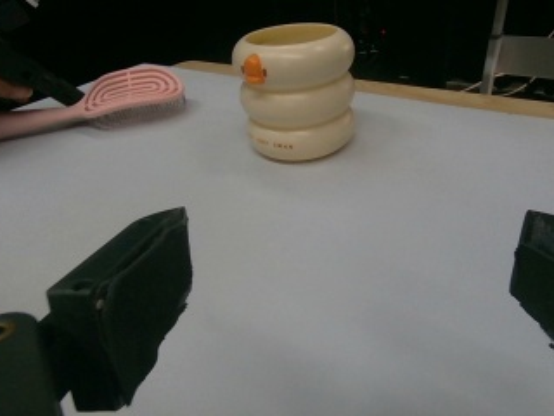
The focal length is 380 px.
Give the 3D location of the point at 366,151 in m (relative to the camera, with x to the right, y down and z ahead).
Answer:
(0.081, -0.051, 0.335)

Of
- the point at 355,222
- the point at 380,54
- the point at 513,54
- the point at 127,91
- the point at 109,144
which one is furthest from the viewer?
the point at 380,54

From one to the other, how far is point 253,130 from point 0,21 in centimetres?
27.7

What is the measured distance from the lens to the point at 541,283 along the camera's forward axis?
0.075m

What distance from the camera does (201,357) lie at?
0.192 metres

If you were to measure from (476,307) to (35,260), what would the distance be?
0.285 m

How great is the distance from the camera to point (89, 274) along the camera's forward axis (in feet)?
0.218

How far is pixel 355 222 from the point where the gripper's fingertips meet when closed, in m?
0.151

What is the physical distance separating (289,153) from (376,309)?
16.6 centimetres

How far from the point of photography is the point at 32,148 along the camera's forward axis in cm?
43.6

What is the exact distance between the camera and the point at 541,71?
1374mm

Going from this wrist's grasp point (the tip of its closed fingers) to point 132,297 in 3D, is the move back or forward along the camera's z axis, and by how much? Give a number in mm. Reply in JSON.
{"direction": "back", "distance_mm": 41}

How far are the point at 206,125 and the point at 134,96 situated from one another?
10.0 centimetres

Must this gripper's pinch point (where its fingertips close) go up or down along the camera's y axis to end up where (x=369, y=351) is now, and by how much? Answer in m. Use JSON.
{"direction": "down", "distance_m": 0.062}

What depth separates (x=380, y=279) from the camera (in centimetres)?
21.4

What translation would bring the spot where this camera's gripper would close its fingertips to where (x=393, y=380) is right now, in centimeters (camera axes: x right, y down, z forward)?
(3.4, 7.0, 5.5)

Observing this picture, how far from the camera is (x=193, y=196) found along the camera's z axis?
31.3 centimetres

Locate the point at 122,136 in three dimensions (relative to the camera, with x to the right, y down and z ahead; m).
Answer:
(-0.170, -0.080, 0.432)

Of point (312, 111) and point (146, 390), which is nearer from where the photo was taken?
point (146, 390)

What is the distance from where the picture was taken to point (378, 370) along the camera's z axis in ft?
0.563

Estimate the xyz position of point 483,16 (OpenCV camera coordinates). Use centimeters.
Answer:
(82.4, -76.3, 141.8)

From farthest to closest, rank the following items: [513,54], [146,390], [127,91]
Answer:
[513,54] > [127,91] > [146,390]

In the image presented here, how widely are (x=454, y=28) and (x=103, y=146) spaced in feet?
5.162

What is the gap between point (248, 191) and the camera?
1.013ft

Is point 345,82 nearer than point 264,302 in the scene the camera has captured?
No

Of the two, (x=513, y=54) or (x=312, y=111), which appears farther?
(x=513, y=54)

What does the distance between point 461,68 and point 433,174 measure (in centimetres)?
157.3
